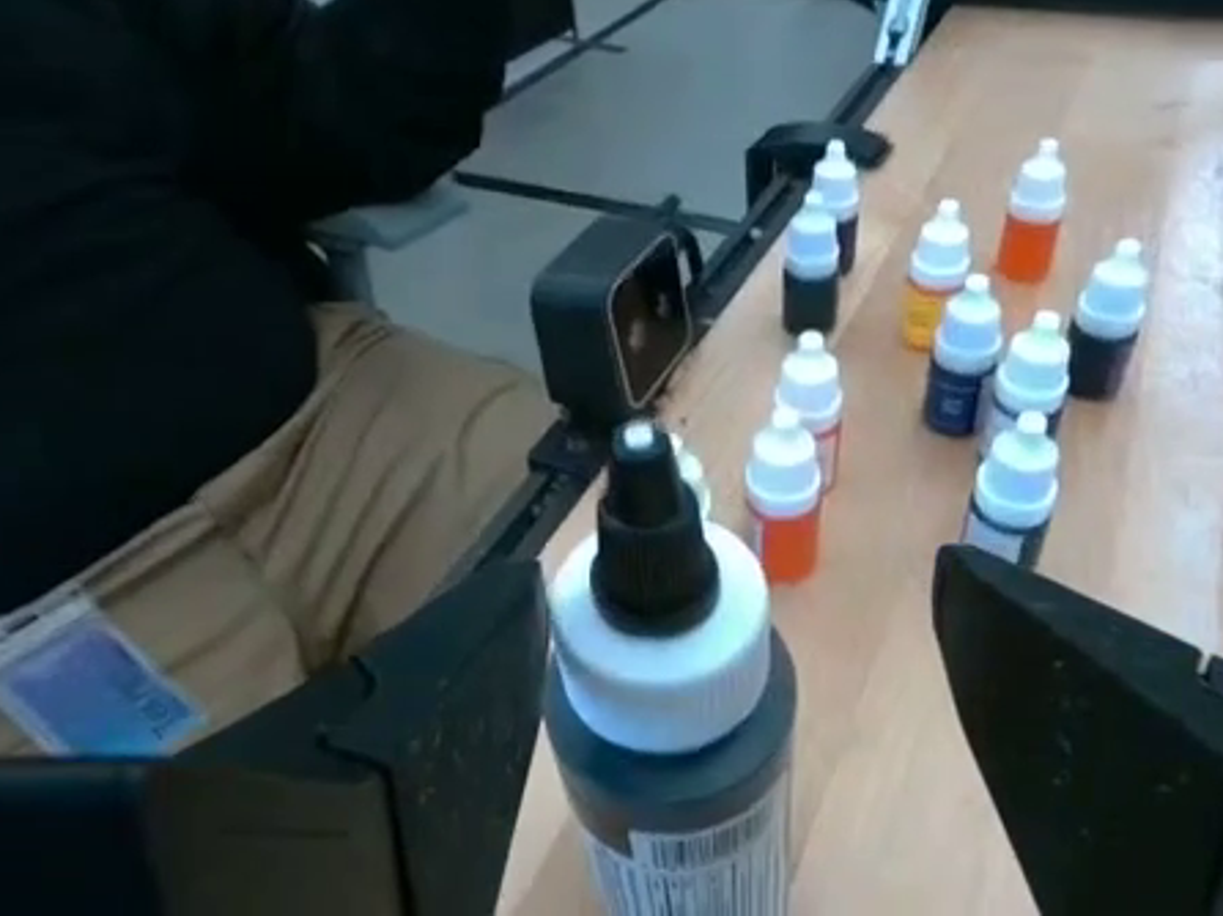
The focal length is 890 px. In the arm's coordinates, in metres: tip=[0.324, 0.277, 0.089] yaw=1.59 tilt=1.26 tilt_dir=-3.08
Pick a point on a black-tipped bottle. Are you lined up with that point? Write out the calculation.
Black-tipped bottle: at (670, 684)
Where the gripper would land if lowered straight down: (744, 578)
Gap right in the image ≈ -0.009 m
Gap up in the image ≈ -0.013 m
Image right, in the arm's axes = (cos(yaw), sin(yaw)) = (cos(1.59), sin(1.59)) = (-0.019, 1.000)
Image up, in the arm's axes = (-sin(yaw), cos(yaw)) = (-1.000, -0.019)
Move = gap right × image right + gap up × image up = -0.009 × (-0.019, 1.000) + (-0.013) × (-1.000, -0.019) = (0.013, -0.009) m
Goal = tip + move = (0.324, 0.277) + (0.013, -0.009) = (0.337, 0.268) m
Distance to move = √(0.013² + (-0.009)²) = 0.016 m
Lined up (within 0.02 m)? 0.016 < 0.02, so yes
